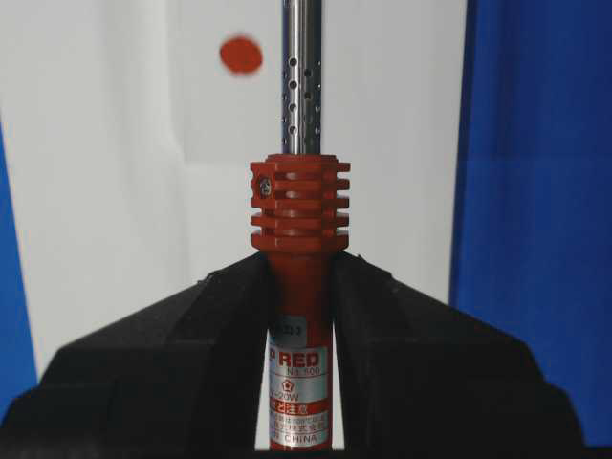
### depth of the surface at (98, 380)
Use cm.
about 7.4cm

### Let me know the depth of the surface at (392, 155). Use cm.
about 32.7cm

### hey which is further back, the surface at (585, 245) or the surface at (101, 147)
the surface at (585, 245)

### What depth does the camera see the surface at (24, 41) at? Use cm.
about 29.0cm

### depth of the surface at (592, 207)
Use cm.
about 35.2cm

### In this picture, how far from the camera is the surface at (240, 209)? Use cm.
about 32.7cm

